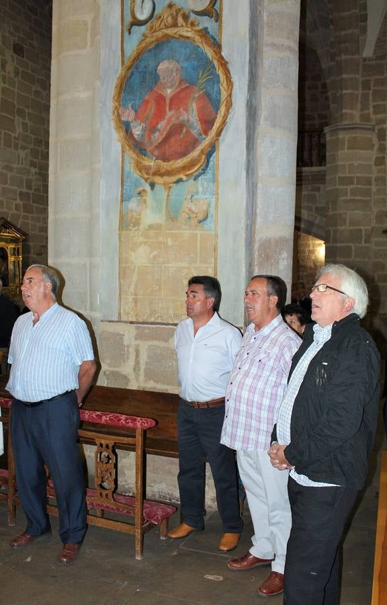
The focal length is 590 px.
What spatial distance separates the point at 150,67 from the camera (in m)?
4.52

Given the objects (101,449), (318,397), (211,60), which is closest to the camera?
(318,397)

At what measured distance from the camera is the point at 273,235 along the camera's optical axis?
4398 mm

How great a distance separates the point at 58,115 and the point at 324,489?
12.7 feet

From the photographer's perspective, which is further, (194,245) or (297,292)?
(297,292)

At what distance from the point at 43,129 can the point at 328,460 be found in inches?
434

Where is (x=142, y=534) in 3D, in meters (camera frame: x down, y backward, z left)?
(1.38, -3.53, 0.30)

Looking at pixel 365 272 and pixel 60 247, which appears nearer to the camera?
pixel 60 247

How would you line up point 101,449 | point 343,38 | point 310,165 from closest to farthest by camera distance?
point 101,449
point 343,38
point 310,165

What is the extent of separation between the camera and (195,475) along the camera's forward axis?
3740 mm

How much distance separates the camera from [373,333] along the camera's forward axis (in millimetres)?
10883

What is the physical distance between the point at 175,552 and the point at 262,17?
373cm

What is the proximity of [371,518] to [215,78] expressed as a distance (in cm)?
332

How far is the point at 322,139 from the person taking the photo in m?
14.6

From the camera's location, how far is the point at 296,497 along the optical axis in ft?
8.11

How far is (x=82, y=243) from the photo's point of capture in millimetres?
4941

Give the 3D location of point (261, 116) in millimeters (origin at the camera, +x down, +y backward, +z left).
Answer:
(-1370, -4371, -498)

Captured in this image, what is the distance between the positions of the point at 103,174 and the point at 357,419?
317cm

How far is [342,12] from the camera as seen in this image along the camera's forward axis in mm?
10492

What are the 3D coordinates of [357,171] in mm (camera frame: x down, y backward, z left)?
(-2369, -10688, -2962)

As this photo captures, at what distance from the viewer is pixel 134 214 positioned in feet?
15.2

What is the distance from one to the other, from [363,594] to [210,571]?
0.83 metres
